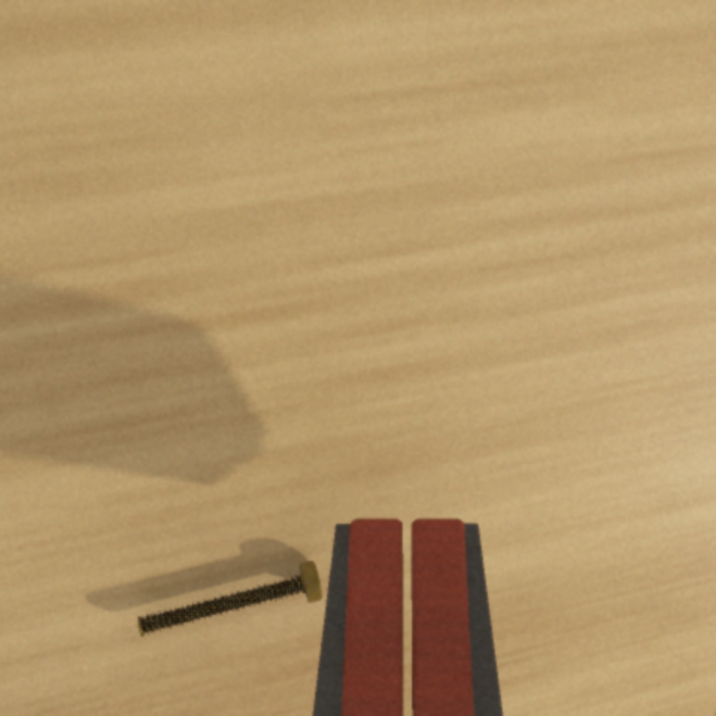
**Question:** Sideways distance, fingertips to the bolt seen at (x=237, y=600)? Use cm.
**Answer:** 2.3 cm to the left.

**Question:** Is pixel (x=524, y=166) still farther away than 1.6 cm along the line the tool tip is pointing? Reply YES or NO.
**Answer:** YES.

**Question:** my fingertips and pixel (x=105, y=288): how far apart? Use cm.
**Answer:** 4.9 cm.

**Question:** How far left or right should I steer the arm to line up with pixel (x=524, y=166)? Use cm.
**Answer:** 1.5 cm to the right.

